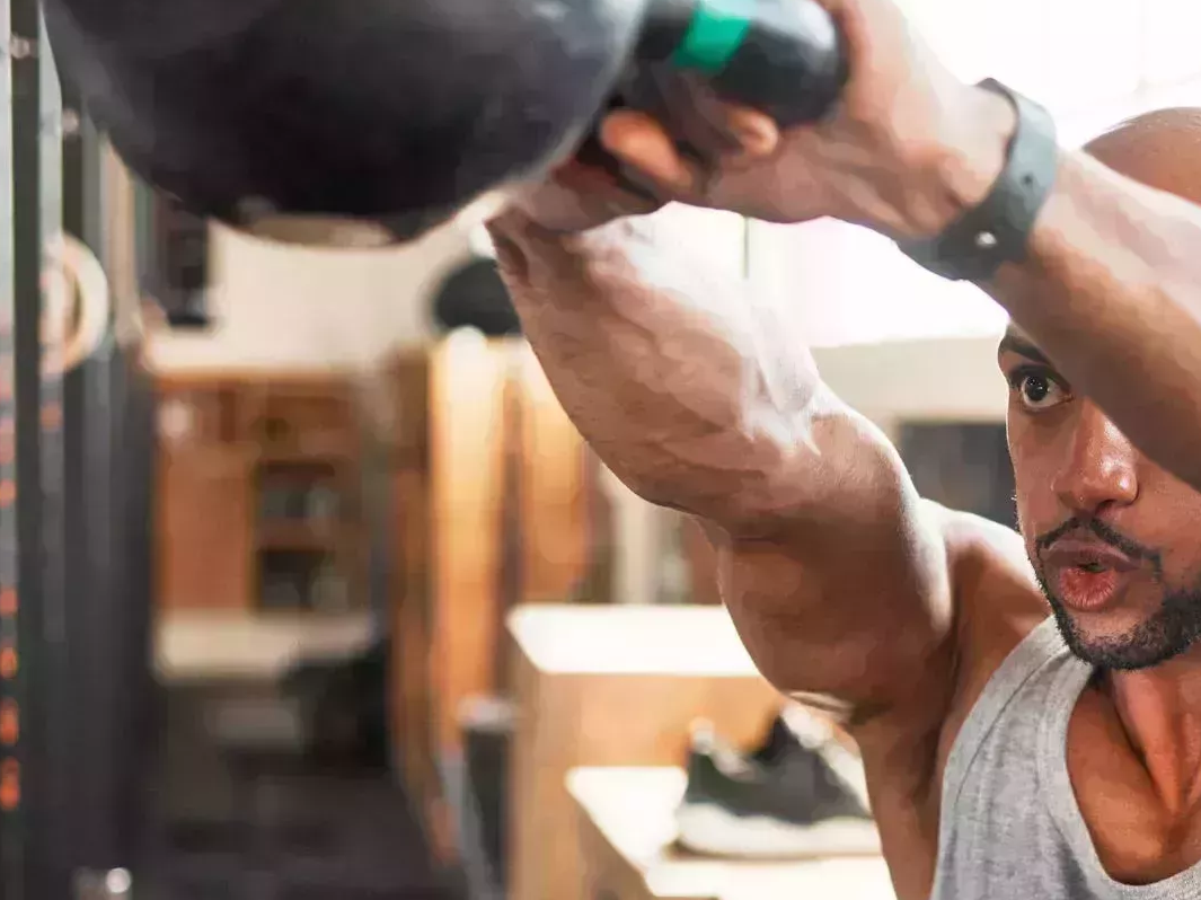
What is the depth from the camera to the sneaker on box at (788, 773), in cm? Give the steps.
Opposite edges: (675, 820), (873, 820)
True size parallel to the image plane ≈ 21.0 cm
Size in pixels = 873 - 675 = 198 px
Focal length ≈ 2120 px
Distance = focal length × true size / size in pixels = 2120 × 21.0 / 198 = 224.8 cm
